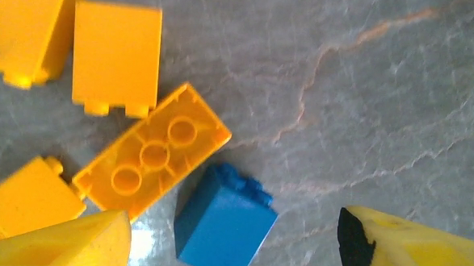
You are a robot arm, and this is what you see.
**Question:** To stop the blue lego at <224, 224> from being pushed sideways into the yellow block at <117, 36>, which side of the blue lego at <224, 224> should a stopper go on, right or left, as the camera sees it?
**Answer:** left

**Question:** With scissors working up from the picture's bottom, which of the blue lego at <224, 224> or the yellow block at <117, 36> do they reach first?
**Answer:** the blue lego

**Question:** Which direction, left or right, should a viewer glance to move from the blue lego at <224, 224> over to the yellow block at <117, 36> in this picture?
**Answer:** left

